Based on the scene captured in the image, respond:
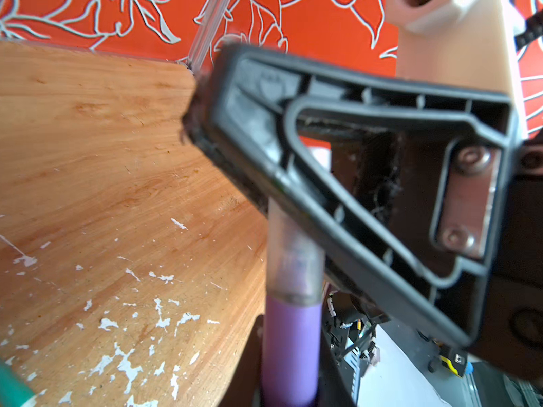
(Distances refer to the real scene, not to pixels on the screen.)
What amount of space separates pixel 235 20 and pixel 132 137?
1.611ft

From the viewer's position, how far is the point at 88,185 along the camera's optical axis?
34.5cm

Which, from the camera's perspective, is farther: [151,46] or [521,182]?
[151,46]

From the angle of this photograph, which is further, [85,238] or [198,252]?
[198,252]

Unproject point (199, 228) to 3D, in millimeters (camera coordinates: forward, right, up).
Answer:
(416, -128, -40)

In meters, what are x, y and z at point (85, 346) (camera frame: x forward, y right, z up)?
(0.253, -0.194, -0.140)

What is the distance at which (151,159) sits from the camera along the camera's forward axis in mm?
438

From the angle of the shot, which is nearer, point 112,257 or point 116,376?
point 116,376

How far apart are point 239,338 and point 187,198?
9.51 inches

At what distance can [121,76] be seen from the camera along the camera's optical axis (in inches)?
20.30

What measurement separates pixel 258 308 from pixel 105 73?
547 mm

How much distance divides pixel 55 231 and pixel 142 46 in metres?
0.538

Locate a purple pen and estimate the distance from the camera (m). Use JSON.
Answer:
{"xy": [291, 348], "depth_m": 0.062}

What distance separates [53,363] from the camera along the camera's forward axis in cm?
23.5

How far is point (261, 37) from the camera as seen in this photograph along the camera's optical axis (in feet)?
2.179

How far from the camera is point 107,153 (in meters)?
0.392

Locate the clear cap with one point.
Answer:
(295, 260)

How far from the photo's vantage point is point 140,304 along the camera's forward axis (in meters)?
0.302

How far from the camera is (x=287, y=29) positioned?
62.6cm
